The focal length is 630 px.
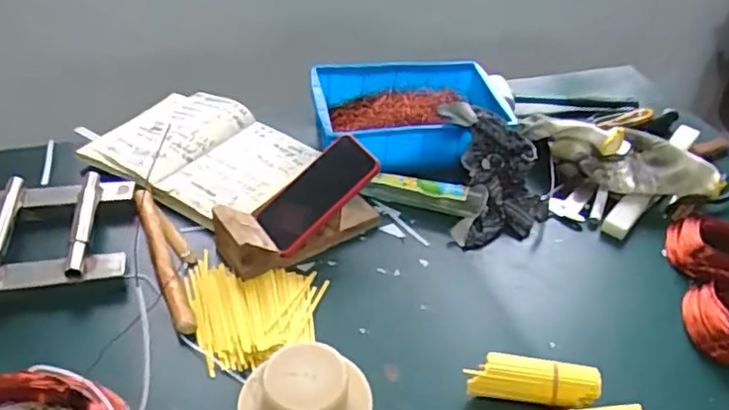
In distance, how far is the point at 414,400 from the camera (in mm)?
647

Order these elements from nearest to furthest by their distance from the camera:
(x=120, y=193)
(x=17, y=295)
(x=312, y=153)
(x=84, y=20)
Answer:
(x=17, y=295) → (x=120, y=193) → (x=312, y=153) → (x=84, y=20)

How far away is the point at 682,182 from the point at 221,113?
0.672 metres

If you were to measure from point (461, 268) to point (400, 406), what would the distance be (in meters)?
0.220

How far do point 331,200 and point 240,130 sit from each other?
22.7cm

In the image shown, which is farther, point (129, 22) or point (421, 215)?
point (129, 22)

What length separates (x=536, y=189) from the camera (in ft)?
2.933

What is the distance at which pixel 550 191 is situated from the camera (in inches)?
35.43

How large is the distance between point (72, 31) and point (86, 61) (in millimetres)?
66

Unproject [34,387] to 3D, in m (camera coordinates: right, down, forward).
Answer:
(-0.228, 0.126, 0.449)

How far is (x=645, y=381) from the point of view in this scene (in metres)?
0.675

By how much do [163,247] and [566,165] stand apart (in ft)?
1.888

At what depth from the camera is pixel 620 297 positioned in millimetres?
789

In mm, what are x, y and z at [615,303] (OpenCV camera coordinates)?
(314, 123, 781)

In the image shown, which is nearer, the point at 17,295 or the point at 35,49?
the point at 17,295

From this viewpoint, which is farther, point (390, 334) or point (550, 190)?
point (550, 190)

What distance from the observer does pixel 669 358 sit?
713 mm

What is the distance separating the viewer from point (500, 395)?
63.5 cm

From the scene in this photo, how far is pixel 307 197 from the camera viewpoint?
31.52 inches

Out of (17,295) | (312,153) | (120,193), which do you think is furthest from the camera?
(312,153)

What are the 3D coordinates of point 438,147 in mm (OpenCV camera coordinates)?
(108, -85, 921)

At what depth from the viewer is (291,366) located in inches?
20.73

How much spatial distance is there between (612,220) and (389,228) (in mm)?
312
